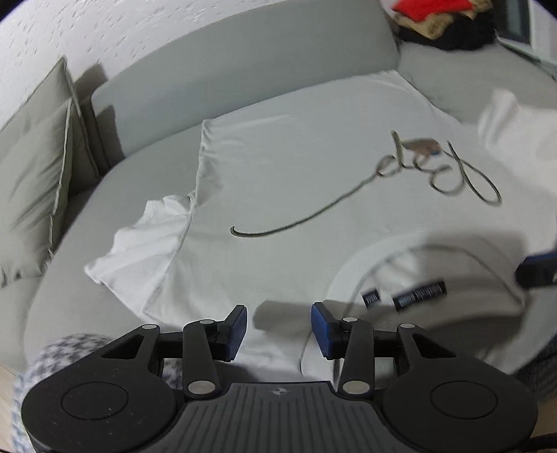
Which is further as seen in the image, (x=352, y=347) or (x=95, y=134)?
(x=95, y=134)

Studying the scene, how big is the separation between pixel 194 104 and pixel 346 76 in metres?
0.377

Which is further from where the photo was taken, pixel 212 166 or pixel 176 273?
pixel 212 166

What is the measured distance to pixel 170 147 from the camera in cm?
54.0

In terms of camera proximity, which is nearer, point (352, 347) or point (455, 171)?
point (352, 347)

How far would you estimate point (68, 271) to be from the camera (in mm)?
331

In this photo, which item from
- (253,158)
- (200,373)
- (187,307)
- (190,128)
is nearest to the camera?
(200,373)

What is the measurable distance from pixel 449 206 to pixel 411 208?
0.037 metres

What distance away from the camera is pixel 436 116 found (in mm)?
335

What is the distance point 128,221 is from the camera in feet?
1.203

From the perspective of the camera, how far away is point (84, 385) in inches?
1.87

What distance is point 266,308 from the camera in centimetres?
17.7

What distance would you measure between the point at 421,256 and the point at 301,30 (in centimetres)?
58.5

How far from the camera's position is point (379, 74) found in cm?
51.6

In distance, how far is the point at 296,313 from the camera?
0.167 m

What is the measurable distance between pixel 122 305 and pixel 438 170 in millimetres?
363

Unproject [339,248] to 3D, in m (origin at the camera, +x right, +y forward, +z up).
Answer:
(0.046, 0.199, -0.016)

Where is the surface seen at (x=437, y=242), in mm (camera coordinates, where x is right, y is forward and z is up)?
(117, 172, -9)

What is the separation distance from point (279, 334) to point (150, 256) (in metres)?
0.165

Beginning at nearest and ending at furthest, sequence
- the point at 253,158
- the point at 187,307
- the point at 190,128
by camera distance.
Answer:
the point at 187,307, the point at 253,158, the point at 190,128

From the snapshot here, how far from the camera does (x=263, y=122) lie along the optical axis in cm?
47.2

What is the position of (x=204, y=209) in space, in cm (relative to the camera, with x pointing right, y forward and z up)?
(-8.4, 29.9, 2.1)
